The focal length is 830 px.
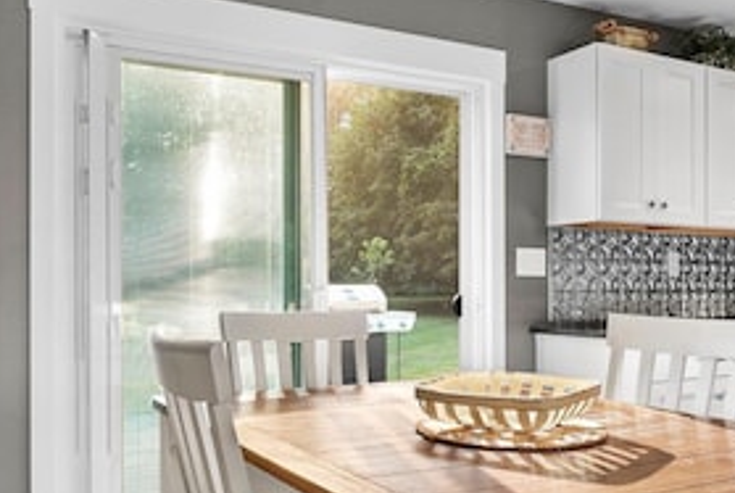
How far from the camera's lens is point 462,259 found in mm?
3817

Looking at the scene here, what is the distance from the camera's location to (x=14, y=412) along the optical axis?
2.71m

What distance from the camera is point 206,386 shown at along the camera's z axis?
115 cm

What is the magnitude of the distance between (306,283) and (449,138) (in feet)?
5.09

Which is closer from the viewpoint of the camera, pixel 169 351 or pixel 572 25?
pixel 169 351

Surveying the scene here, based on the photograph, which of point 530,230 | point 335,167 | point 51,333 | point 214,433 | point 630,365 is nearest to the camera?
point 214,433

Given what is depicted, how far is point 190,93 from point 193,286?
72cm

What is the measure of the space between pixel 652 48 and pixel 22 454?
134 inches

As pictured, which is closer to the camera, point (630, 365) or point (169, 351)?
point (169, 351)

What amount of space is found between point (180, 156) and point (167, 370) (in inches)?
76.6

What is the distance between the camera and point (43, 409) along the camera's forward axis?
2730 mm

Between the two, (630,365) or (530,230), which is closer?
(630,365)

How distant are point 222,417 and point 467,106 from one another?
2.87m

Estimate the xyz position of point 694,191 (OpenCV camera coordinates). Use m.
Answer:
(1.61, -0.27, 4.07)

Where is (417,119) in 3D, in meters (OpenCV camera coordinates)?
(0.29, -0.73, 4.85)

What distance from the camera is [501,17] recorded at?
12.6 ft

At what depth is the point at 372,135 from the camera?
15.8 feet

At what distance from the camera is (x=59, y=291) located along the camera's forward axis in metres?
2.78

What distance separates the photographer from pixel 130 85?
3.02 meters

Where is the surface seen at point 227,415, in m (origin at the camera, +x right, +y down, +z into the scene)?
(-0.19, 0.24, 1.15)

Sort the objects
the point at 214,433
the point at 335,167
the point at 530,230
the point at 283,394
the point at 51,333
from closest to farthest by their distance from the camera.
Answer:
the point at 214,433, the point at 283,394, the point at 51,333, the point at 530,230, the point at 335,167

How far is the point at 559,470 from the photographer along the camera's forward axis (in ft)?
4.38

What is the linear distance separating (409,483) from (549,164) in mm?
2925
